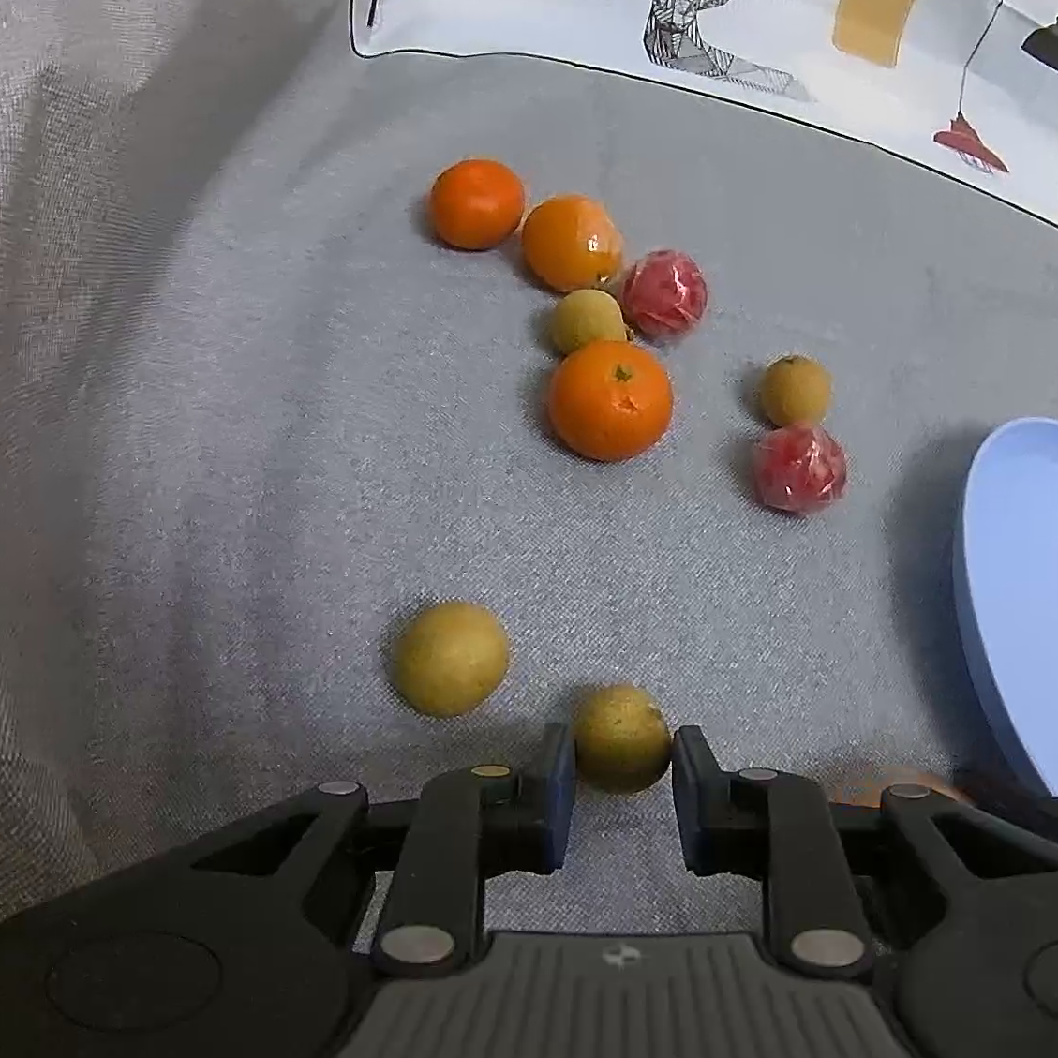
How wide should I open the fingers to get around the red fruit seen at (800, 461)? Answer: 0.031m.
Can you measure the small yellow-green fruit seen at (452, 648) to the orange seen at (608, 394)? Answer: 0.087m.
Determine whether the orange seen at (608, 394) is narrower than 0.05m. (yes/no) Answer: Yes.
farther from camera: the small yellow-green fruit seen at (452, 648) or the orange seen at (608, 394)? Answer: The orange.
Would you mind estimating how wide the small yellow-green fruit seen at (452, 648) is? Answer: 0.031m.
